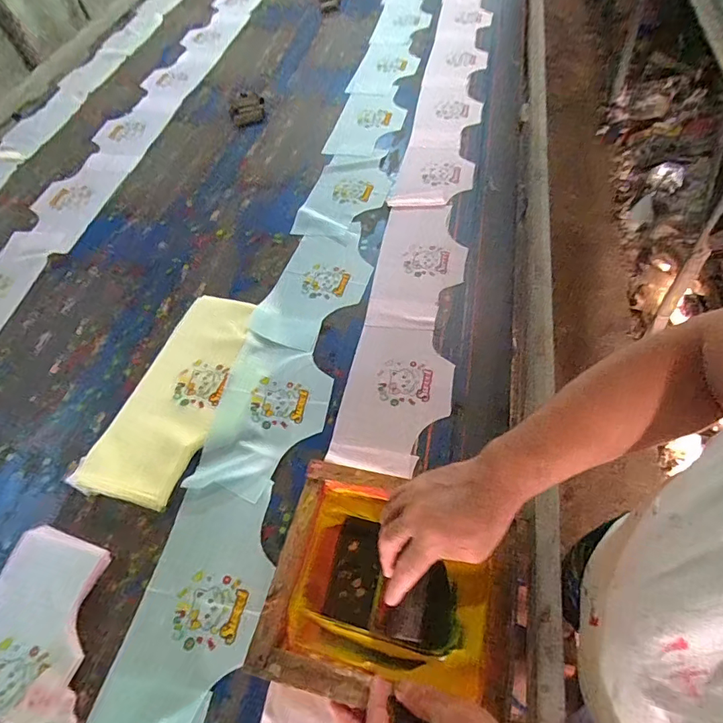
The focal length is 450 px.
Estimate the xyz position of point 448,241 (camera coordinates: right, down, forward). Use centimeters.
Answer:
(16.4, -22.3, 83.0)

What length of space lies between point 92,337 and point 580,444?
773 mm

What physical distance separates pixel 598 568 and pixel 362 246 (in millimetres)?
633

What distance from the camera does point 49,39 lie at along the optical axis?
2028 mm

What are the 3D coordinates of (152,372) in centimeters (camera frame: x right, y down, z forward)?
(-30.6, 1.6, 69.8)

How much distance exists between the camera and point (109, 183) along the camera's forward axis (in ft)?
3.470

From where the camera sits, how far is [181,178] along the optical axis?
3.389ft

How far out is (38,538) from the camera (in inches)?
22.67

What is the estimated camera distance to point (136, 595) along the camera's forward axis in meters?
0.558

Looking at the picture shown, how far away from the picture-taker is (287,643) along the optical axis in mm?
492

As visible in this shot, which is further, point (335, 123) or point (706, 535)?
point (335, 123)

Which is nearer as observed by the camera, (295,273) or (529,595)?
(529,595)

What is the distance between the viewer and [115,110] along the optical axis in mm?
1254

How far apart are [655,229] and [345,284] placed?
6.283ft

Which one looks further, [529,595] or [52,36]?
[52,36]

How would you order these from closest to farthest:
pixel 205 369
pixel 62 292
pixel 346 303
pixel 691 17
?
pixel 205 369
pixel 346 303
pixel 62 292
pixel 691 17

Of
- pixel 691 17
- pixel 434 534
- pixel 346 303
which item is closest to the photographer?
pixel 434 534

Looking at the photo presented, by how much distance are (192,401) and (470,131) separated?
0.868 m

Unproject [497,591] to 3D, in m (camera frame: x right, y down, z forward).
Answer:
(0.158, 0.263, 0.507)

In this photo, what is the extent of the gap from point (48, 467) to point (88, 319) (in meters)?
0.274

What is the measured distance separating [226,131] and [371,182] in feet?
1.413

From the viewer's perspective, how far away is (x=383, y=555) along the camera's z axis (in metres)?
0.459

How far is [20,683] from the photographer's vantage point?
0.495m
